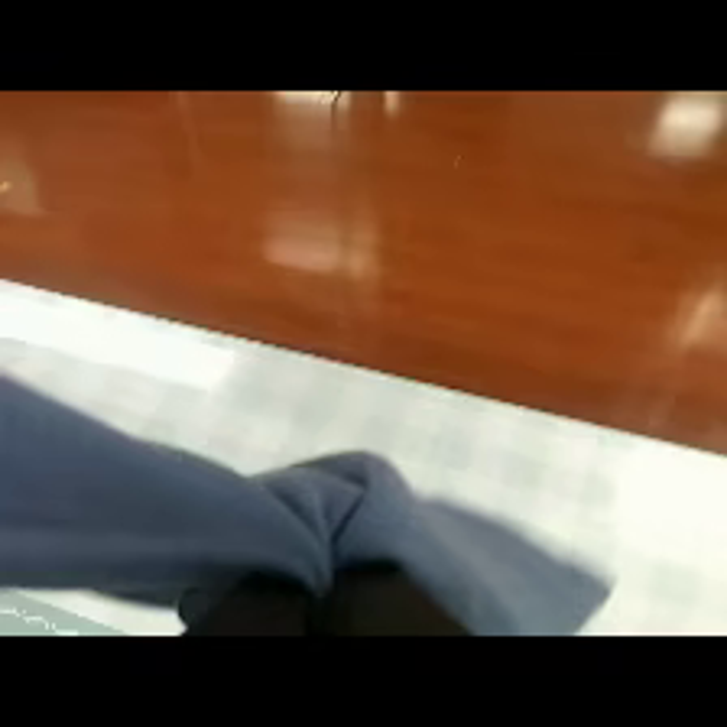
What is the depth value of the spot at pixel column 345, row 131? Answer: Estimated at 1.108 m.
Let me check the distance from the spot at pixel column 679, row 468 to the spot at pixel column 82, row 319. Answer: My estimate is 0.703 m.
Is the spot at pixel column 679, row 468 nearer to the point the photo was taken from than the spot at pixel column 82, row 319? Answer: Yes.
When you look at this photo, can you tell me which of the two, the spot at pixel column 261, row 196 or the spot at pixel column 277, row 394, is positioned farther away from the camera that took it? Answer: The spot at pixel column 261, row 196 is more distant.
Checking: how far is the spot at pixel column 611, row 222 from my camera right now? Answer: Its depth is about 0.959 m.
